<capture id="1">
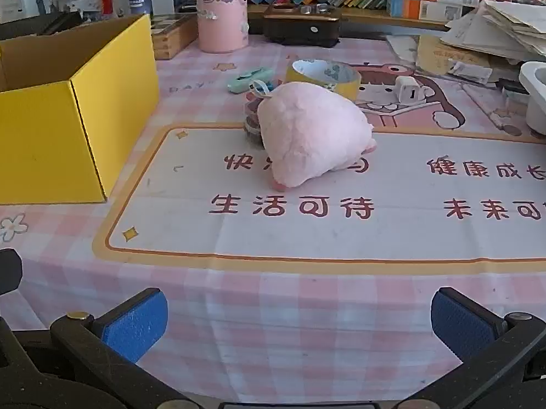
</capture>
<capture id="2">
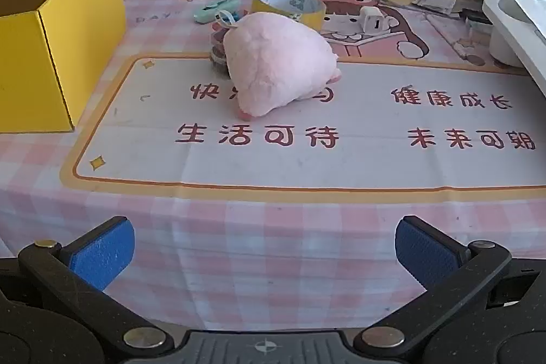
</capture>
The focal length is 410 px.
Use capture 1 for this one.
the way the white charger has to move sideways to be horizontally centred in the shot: left.
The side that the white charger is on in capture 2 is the right.
